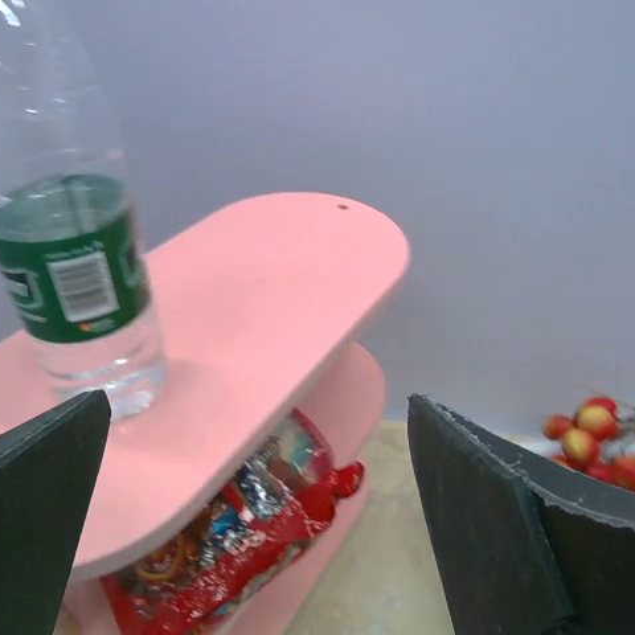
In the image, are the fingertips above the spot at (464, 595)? Yes
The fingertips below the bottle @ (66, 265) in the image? Yes
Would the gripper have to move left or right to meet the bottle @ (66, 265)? Left
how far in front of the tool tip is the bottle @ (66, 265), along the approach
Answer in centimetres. Around 7.9 centimeters
